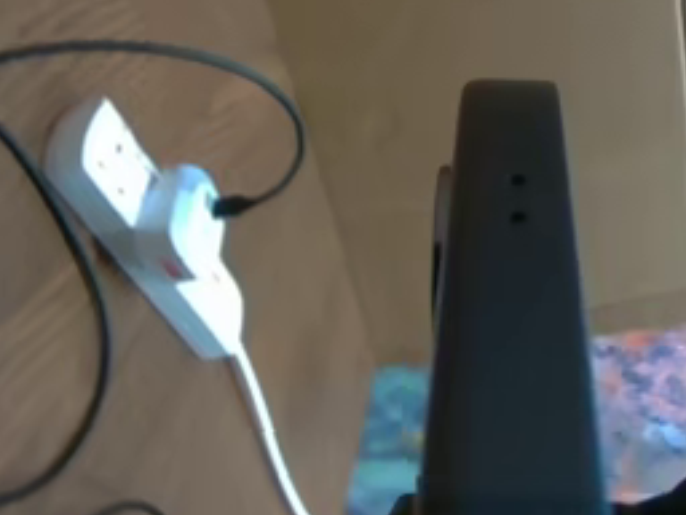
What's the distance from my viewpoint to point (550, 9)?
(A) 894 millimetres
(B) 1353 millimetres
A
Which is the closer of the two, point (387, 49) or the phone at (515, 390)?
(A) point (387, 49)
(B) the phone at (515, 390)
B
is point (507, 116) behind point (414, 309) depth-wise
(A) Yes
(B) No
B
